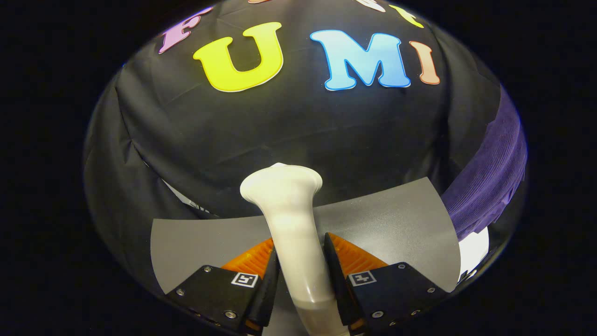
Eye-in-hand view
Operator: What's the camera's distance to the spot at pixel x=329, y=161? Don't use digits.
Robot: Sixty-eight centimetres
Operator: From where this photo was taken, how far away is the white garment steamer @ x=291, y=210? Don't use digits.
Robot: Fourteen centimetres
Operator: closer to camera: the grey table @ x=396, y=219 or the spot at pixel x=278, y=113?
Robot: The grey table @ x=396, y=219
